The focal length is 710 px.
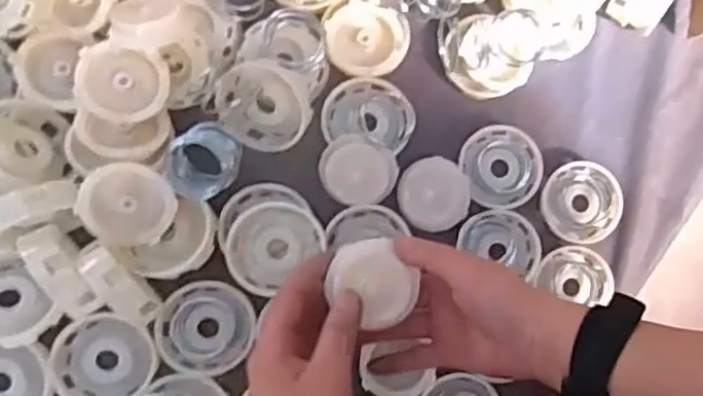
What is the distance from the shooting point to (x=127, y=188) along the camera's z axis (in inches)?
19.24

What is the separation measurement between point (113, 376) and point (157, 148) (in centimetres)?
15.1

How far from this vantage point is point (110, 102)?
1.650ft

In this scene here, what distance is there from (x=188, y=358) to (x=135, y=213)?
0.337 feet

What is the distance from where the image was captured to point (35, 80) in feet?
1.719

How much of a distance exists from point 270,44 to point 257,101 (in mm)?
44

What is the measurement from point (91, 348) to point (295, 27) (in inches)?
9.92

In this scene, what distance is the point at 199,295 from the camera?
519 mm

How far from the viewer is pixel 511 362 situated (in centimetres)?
39.3

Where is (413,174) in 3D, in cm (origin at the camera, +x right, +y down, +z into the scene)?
(4.7, -1.7, 51.3)

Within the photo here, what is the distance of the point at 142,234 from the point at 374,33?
0.662 ft

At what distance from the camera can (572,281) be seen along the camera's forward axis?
50.5 cm

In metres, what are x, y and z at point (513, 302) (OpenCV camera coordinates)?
(0.090, 0.058, 0.384)

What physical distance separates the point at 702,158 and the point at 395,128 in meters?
0.236

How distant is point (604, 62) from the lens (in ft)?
1.722

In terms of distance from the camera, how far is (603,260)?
504 mm

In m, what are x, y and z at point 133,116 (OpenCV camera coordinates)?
(-0.129, -0.051, 0.502)

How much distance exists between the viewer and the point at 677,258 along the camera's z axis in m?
1.007
